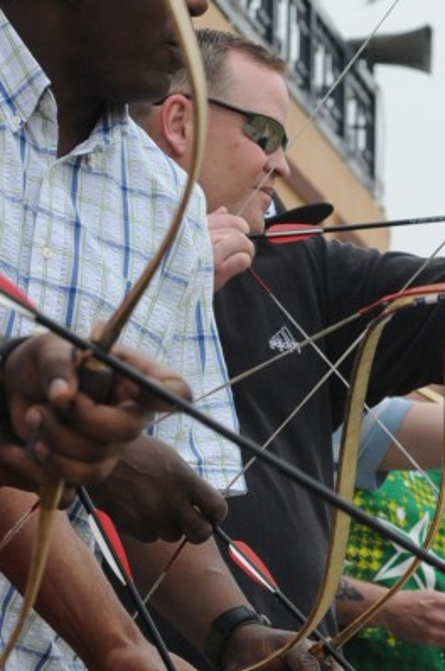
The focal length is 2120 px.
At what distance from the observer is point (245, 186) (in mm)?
3196

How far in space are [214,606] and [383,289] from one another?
85 centimetres

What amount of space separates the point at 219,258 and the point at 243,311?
0.35 metres

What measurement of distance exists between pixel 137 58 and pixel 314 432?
68 centimetres

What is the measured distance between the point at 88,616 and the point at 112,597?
30 millimetres

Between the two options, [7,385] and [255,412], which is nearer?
[7,385]

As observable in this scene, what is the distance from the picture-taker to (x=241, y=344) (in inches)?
120

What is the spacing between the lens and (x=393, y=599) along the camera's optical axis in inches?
133

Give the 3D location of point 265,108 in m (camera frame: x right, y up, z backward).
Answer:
(0.07, 0.35, -3.27)

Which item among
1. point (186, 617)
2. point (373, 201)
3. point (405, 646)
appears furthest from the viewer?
point (373, 201)

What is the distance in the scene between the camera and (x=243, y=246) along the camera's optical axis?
2750mm

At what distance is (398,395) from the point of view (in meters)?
3.16

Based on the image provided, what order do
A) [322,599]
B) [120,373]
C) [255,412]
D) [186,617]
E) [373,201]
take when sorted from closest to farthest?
[120,373]
[322,599]
[186,617]
[255,412]
[373,201]

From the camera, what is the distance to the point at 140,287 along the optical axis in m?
1.32

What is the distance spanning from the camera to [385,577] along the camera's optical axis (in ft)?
12.4

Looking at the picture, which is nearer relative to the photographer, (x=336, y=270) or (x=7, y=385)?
(x=7, y=385)

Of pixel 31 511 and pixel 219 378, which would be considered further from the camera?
pixel 219 378

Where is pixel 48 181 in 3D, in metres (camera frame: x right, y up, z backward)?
(-0.21, 0.18, -2.50)

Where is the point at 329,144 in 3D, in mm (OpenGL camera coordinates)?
(684, 1222, -13527)

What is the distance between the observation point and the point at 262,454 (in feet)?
4.55

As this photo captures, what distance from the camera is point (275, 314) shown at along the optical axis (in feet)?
10.1

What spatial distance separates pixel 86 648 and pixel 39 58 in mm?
855

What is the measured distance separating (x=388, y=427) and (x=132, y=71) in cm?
122
